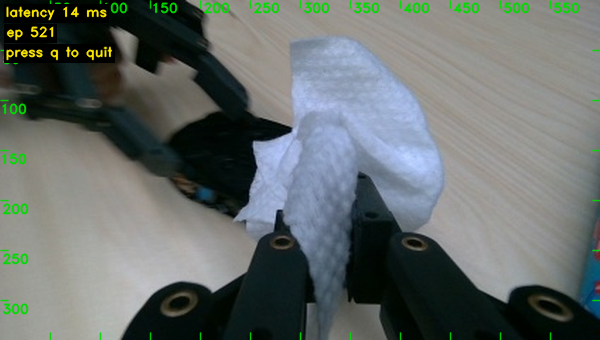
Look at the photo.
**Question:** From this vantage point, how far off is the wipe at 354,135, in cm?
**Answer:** 9.4 cm

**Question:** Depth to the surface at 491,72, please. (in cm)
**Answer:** 26.3 cm

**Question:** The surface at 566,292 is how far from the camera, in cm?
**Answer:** 16.0 cm

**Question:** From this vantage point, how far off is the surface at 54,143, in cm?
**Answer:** 23.3 cm

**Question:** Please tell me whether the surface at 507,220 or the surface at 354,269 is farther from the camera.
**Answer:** the surface at 507,220

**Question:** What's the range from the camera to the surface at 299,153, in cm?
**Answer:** 9.5 cm

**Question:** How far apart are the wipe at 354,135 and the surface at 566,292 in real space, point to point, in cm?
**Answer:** 15.8 cm

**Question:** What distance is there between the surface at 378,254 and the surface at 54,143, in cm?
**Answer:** 26.3 cm

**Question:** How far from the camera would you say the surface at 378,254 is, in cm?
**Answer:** 7.5 cm

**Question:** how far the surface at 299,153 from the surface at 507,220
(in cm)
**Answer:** 15.8 cm

